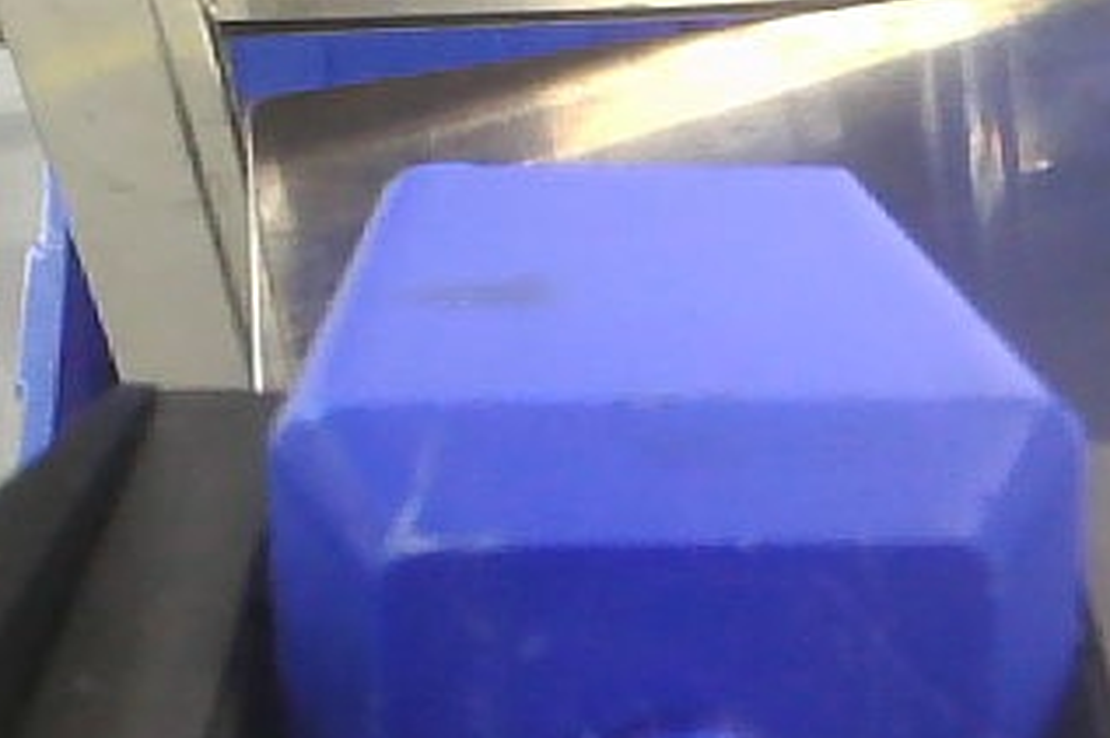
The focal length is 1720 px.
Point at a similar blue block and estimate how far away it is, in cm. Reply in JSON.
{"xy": [681, 508], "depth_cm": 7.7}
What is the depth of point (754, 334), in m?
0.094
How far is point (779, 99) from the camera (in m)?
0.604
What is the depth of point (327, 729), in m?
0.083
